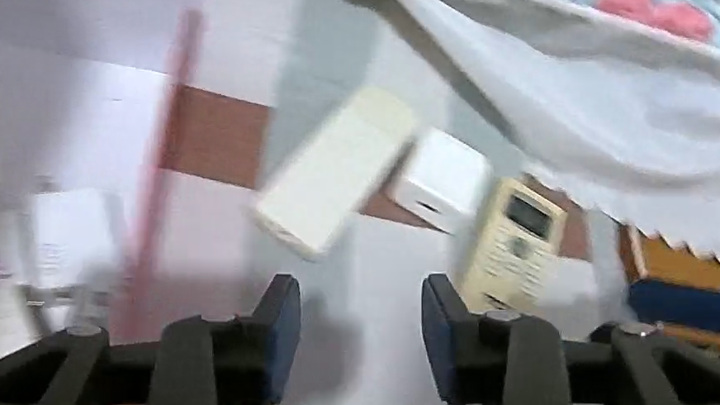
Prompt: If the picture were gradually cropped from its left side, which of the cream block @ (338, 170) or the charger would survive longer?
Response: The cream block

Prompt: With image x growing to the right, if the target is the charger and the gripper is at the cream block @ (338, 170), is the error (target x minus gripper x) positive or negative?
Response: Negative

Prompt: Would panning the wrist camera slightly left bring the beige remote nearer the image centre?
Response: No

